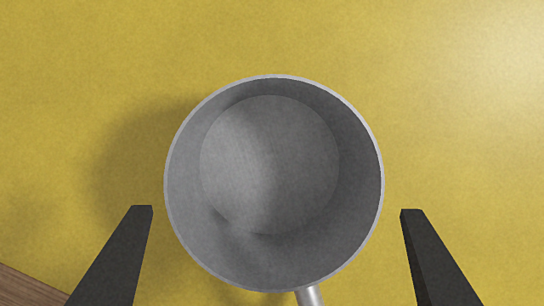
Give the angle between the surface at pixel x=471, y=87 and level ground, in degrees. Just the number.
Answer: 0
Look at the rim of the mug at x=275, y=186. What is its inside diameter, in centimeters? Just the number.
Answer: 8
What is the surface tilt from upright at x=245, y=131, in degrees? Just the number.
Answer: 90
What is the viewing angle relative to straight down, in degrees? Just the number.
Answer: 6
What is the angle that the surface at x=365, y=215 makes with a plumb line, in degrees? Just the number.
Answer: 3
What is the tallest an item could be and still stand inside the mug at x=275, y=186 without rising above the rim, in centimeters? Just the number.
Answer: 6
